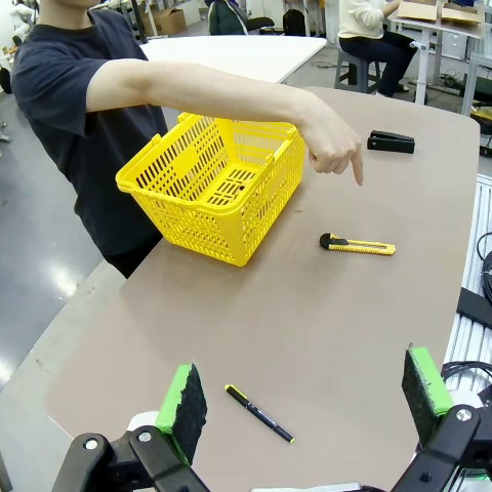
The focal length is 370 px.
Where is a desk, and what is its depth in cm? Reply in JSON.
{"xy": [362, 328], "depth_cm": 58.9}
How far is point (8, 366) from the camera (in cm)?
154.1
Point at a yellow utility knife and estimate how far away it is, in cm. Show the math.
Pixel: (359, 245)
Opposite edges: (319, 240), (394, 253)
Size in pixels = √((394 - 319)² + (253 - 240)²) = 76 px
Actual size ≈ 14.4 cm
Depth = focal length · actual size / size in pixels = 370 · 14.4 / 76 = 70.1 cm
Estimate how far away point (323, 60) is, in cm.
344.5
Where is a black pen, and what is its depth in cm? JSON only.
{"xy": [257, 413], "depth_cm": 50.6}
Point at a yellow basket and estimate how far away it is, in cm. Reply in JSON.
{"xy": [230, 231], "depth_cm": 58.7}
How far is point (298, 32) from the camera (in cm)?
362.3
